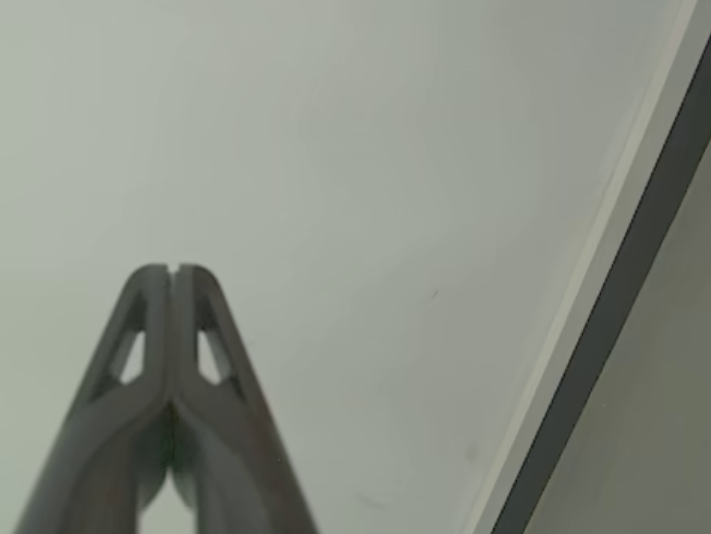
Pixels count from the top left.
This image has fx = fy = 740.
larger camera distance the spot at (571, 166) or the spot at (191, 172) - the spot at (571, 166)
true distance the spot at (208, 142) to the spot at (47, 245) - 0.166 m
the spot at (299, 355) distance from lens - 0.714 m
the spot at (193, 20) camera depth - 0.526 m
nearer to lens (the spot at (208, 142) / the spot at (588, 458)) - the spot at (208, 142)
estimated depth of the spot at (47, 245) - 0.586 m
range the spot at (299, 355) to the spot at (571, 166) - 0.293 m
